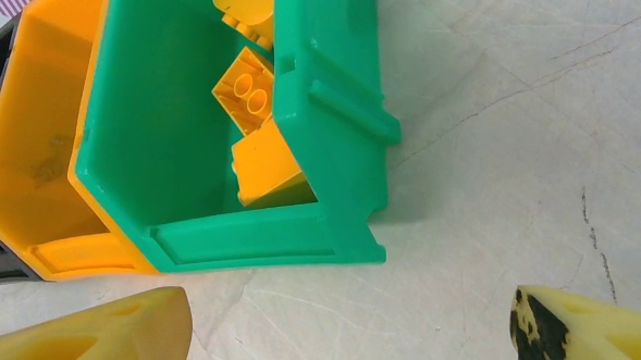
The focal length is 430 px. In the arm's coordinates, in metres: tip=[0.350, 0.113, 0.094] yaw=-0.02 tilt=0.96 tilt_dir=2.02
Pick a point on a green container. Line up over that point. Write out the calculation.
Green container: pixel (156, 157)
Spot straight below the gripper: (469, 306)
Offset right in the picture ≈ -0.128 m
Offset up in the picture ≈ 0.069 m
Picture right, in the arm's axes = (cos(yaw), sin(yaw)) = (cos(-0.02), sin(-0.02)) = (1.000, -0.020)
Picture up, in the arm's axes = (-sin(yaw), cos(yaw)) = (0.020, 1.000)
Move = offset right * picture right + offset up * picture up = -0.128 * (1.000, -0.020) + 0.069 * (0.020, 1.000) = (-0.127, 0.072) m
New position = tip + move = (0.350, 0.113) + (-0.127, 0.072) = (0.223, 0.185) m
Length of the move = sqrt((-0.127)^2 + 0.072^2) = 0.146 m
Lined up before moving (within 0.02 m)? 0.146 >= 0.02, so no
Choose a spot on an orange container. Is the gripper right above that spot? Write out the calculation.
Orange container: pixel (49, 226)
Spot straight below the gripper: (469, 306)
Offset right in the picture ≈ -0.250 m
Offset up in the picture ≈ 0.050 m
Picture right, in the arm's axes = (cos(yaw), sin(yaw)) = (cos(-0.02), sin(-0.02)) = (1.000, -0.020)
Picture up, in the arm's axes = (-sin(yaw), cos(yaw)) = (0.020, 1.000)
Move = offset right * picture right + offset up * picture up = -0.250 * (1.000, -0.020) + 0.050 * (0.020, 1.000) = (-0.249, 0.055) m
New position = tip + move = (0.350, 0.113) + (-0.249, 0.055) = (0.101, 0.168) m
Length of the move = sqrt((-0.249)^2 + 0.055^2) = 0.255 m
Lined up (within 0.02 m)? 0.255 >= 0.02, so no
